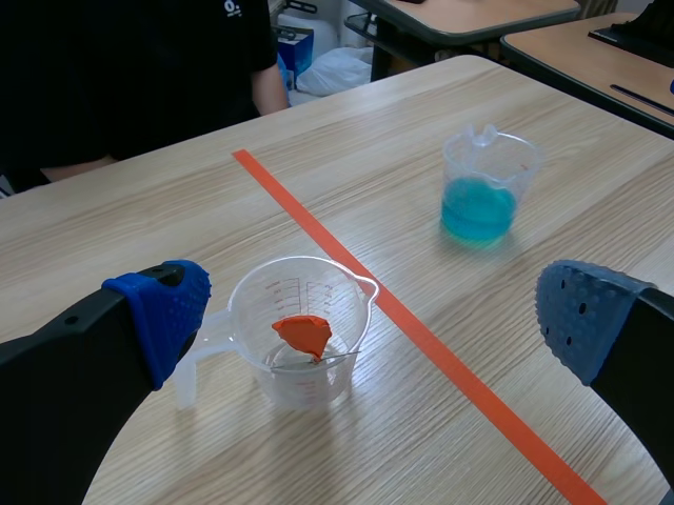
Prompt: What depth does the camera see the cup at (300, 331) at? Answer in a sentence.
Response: The z-distance from the camera to the cup at (300, 331) is 248 mm.

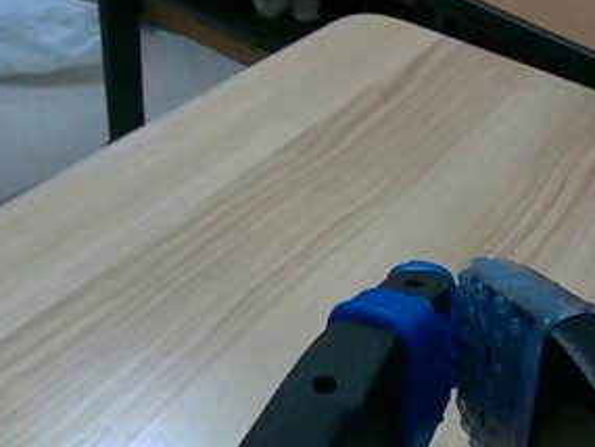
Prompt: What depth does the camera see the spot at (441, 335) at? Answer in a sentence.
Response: The z-distance from the camera to the spot at (441, 335) is 112 mm.

